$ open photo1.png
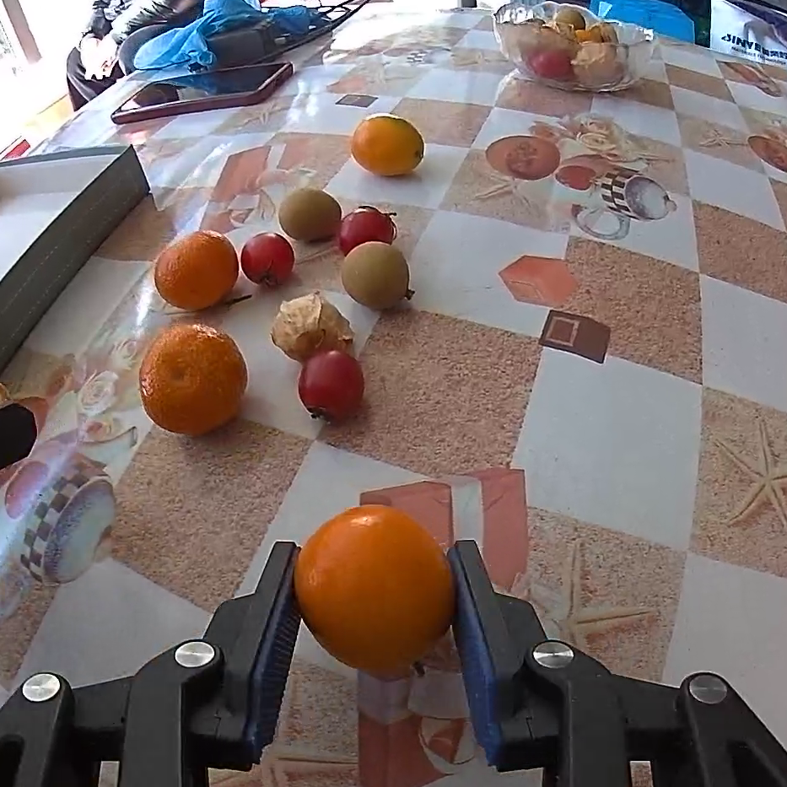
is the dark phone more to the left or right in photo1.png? left
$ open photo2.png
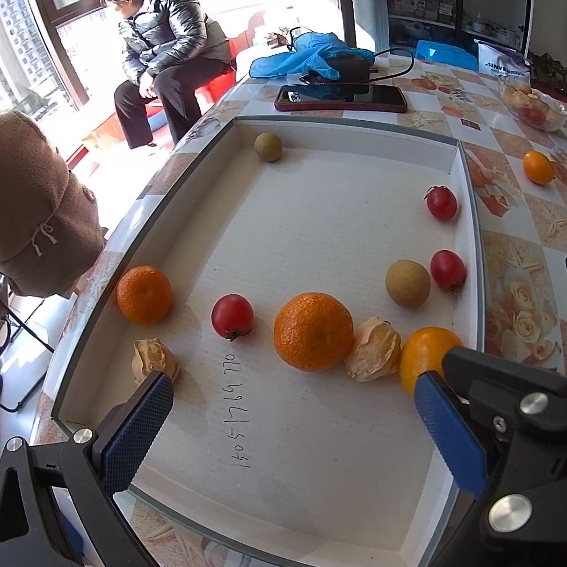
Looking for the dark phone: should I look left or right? right
